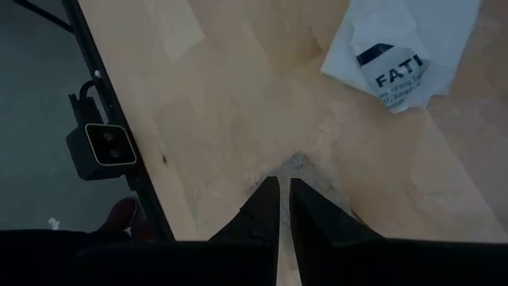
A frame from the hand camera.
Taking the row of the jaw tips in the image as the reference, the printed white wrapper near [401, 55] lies above it.
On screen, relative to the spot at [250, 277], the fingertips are higher.
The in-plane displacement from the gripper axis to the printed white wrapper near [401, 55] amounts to 9.6 centimetres to the right and 5.1 centimetres up.
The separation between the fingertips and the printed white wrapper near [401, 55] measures 15.1 centimetres.
